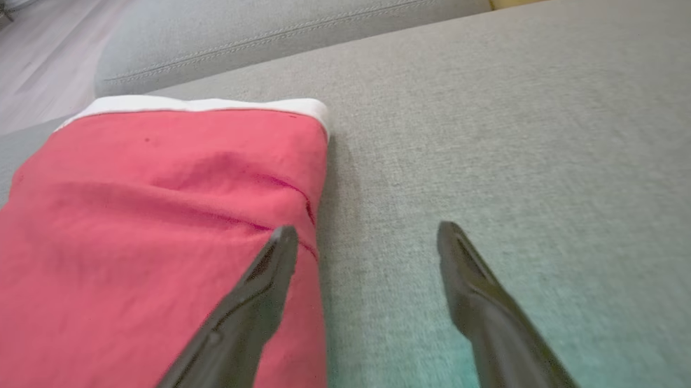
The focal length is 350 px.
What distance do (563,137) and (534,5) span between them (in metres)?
0.198

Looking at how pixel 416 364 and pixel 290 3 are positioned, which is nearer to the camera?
pixel 416 364

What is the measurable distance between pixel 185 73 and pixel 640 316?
1.627 ft

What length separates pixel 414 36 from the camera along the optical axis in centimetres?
28.7

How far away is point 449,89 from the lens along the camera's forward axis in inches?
8.39

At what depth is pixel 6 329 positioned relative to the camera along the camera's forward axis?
0.111 metres

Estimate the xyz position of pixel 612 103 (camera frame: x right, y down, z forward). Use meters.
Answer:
(0.142, -0.048, 0.177)

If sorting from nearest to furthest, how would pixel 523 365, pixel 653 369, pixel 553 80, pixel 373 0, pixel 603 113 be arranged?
pixel 523 365, pixel 653 369, pixel 603 113, pixel 553 80, pixel 373 0

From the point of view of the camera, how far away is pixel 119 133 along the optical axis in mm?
167

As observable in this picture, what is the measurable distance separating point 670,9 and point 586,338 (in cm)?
27.9

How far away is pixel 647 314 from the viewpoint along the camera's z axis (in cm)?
11.1

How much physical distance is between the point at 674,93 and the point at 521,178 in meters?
0.106

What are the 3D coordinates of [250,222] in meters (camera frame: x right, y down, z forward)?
(-0.034, 0.010, 0.125)

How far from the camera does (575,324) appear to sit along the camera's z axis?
11.4 centimetres

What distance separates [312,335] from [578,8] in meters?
0.321

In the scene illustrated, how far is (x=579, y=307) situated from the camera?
4.60 inches

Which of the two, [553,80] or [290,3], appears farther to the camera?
[290,3]

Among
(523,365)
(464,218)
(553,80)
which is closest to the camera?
(523,365)

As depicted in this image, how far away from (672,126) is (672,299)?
0.096 metres

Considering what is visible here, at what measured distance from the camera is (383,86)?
22.9 cm

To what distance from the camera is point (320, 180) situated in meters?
0.150

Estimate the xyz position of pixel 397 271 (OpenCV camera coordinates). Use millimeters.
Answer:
(21, 32, 139)

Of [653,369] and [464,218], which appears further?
[464,218]
